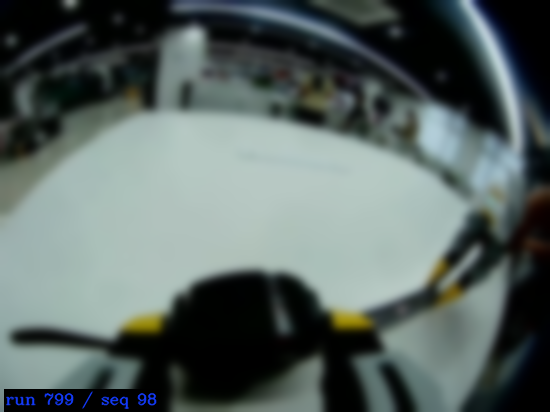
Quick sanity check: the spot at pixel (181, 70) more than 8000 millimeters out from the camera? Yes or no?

no

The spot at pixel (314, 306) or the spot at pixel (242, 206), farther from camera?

the spot at pixel (242, 206)

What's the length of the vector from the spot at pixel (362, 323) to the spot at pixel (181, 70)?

5986 millimeters

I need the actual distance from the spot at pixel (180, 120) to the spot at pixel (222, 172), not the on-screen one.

452 millimeters

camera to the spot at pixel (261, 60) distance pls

5310 millimeters

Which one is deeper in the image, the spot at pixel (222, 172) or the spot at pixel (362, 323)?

the spot at pixel (222, 172)

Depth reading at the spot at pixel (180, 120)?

627 millimeters

